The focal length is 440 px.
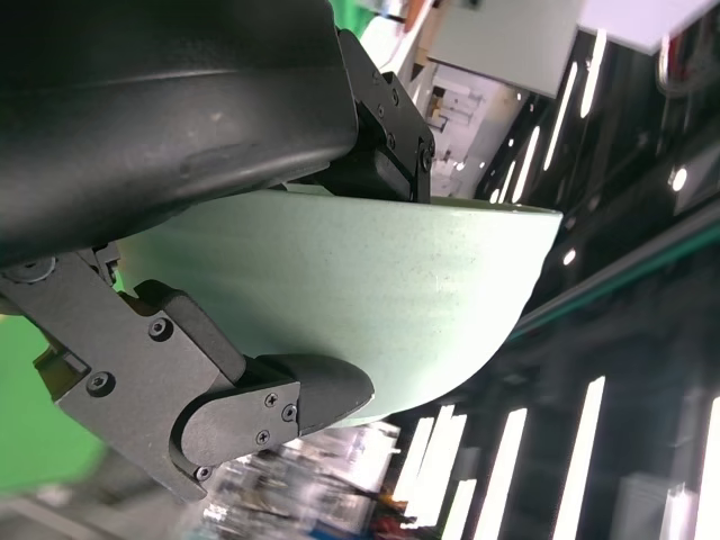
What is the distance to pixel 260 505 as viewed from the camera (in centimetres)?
207.3

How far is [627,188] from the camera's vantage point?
14.732 ft

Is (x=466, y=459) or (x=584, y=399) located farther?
(x=466, y=459)

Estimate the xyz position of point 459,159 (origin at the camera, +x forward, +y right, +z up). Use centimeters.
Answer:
(774.3, 160.7, 195.1)

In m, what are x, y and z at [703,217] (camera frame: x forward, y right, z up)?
(3.358, 2.589, 0.407)

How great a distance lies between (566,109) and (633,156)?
1899mm

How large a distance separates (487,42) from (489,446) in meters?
5.71

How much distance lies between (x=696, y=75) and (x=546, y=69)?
3926 mm

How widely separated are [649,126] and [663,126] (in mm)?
205

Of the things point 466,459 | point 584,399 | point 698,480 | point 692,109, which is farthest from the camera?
point 466,459

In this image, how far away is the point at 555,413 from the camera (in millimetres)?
4830

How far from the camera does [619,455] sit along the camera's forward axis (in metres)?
3.82

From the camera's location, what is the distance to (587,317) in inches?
185.47

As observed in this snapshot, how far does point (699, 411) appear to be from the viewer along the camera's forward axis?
3205mm

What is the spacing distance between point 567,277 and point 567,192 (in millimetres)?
1173

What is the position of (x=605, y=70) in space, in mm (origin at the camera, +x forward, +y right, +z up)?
(5342, 2914, 2452)

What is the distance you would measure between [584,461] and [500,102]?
5330 millimetres

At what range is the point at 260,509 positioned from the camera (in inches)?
81.73

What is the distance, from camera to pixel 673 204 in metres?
3.82

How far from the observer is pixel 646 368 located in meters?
3.79

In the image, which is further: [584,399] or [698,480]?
[584,399]

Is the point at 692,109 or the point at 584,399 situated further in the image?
the point at 584,399

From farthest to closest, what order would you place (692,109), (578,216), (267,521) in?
(578,216)
(692,109)
(267,521)
